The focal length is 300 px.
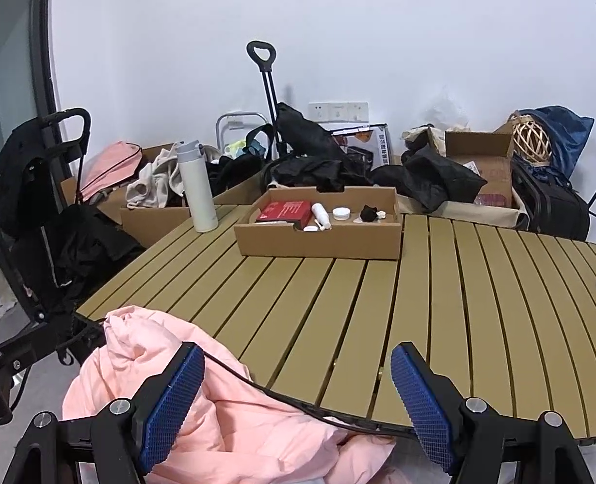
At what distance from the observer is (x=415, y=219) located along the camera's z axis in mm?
663

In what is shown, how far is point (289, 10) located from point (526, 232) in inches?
47.89

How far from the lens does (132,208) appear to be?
0.970 metres

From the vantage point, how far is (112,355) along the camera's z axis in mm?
283

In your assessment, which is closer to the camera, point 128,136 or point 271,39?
point 271,39

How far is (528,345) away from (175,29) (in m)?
1.822

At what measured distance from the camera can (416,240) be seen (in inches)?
22.84

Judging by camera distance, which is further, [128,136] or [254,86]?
[128,136]

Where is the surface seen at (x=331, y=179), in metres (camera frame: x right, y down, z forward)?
(0.093, -0.177, 0.824)

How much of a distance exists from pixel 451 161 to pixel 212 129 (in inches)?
45.64

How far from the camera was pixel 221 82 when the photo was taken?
1.259 m

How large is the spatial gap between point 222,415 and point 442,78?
122.4 cm

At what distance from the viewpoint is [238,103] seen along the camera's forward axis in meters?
1.284

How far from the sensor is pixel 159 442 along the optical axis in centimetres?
6.5

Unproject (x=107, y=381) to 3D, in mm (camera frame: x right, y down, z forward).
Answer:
(-234, 165, 280)

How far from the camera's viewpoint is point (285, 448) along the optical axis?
0.763 feet

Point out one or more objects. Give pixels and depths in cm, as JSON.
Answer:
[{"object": "slatted wooden table", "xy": [449, 286], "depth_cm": 44.3}, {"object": "pink garment", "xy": [216, 427], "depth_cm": 23.7}, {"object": "red booklet", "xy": [282, 212], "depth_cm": 67.0}, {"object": "shallow cardboard box", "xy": [318, 240], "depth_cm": 53.5}, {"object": "tall white bottle", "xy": [198, 189], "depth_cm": 67.4}]

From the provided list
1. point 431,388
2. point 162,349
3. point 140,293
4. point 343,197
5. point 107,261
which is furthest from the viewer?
point 107,261
